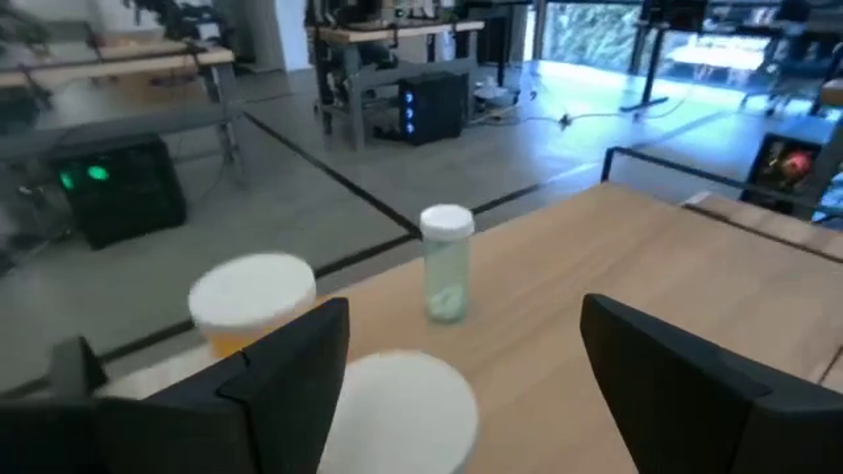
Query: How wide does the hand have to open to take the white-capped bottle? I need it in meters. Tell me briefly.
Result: About 0.023 m across.
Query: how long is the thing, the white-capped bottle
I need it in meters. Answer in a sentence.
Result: I'd say 0.066 m.
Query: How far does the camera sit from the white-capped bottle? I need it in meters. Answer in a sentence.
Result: The camera is 0.215 m from the white-capped bottle.
